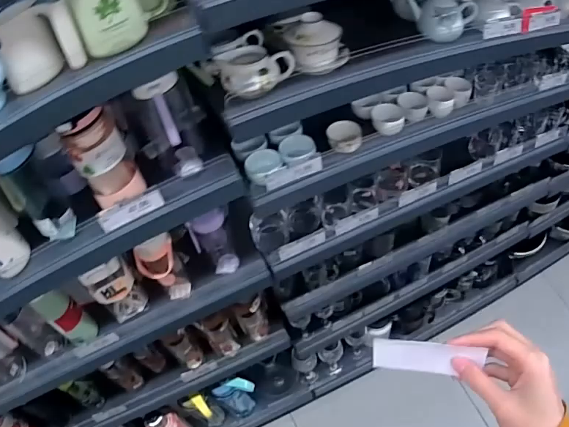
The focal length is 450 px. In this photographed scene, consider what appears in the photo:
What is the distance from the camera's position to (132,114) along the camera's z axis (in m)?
0.691

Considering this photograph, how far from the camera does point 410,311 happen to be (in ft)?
4.629

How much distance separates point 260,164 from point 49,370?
23.80 inches

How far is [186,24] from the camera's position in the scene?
1.633 ft

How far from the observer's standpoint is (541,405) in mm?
290

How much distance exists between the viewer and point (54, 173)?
65.0cm

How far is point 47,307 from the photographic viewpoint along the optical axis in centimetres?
76.6

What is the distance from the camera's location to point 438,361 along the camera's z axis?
36.0cm

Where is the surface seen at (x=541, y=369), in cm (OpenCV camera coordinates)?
(20.6, 11.8, 29.9)

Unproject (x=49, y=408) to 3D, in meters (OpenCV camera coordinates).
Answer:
(-0.617, 0.483, 0.970)

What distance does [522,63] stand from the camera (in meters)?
0.869

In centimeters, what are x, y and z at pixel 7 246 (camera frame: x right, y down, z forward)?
(-42.6, 3.6, 59.7)

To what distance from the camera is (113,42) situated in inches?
18.70

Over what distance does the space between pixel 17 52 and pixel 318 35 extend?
41.0 cm
